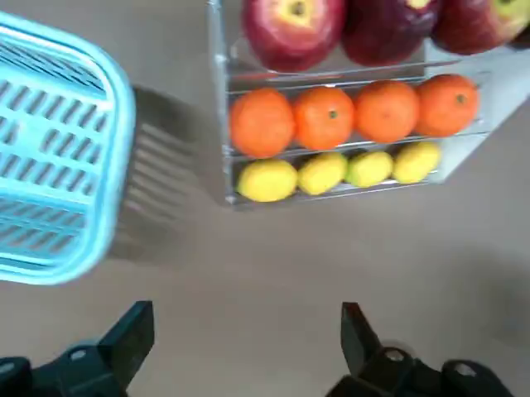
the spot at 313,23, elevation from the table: 253 mm.
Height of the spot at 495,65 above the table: 136 mm.
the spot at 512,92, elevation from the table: 152 mm.
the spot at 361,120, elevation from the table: 145 mm.
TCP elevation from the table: 352 mm.
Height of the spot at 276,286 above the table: 0 mm.
